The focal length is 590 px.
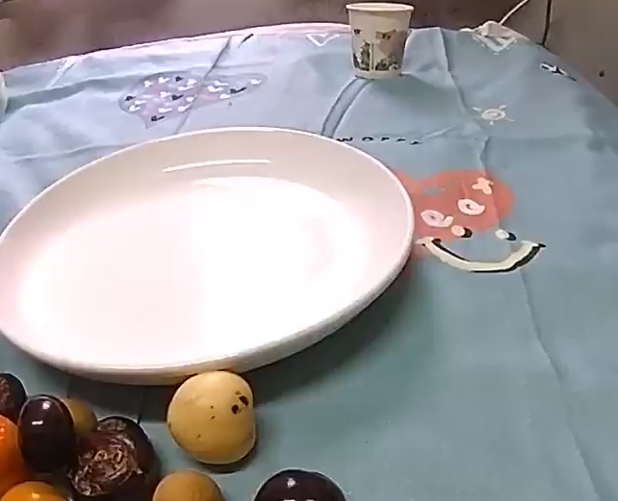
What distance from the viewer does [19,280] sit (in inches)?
13.17

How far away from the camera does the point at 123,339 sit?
301 mm

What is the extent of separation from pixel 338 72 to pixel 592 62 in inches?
35.41

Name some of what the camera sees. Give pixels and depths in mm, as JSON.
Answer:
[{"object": "blue tablecloth", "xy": [472, 445], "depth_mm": 238}, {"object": "small dark word", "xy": [380, 139], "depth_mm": 501}]

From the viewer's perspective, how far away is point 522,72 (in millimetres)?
630

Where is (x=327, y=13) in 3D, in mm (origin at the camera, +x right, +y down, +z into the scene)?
(30, -530, 1241)

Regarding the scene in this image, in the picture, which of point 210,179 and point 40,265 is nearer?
point 40,265

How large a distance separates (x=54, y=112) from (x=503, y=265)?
540 millimetres

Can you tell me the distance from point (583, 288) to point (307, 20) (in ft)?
3.56

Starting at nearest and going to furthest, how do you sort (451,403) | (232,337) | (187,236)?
(451,403) → (232,337) → (187,236)

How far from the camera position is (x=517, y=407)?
0.26 meters

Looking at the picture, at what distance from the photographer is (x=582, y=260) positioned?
344 millimetres

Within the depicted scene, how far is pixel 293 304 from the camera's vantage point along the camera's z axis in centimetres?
31.7

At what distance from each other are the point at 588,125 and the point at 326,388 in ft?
1.23

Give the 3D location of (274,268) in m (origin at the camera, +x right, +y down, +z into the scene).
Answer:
(-0.020, 0.010, 0.345)

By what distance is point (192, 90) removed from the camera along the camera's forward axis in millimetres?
641

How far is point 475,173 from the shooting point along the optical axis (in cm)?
44.2

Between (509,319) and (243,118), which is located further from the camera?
(243,118)
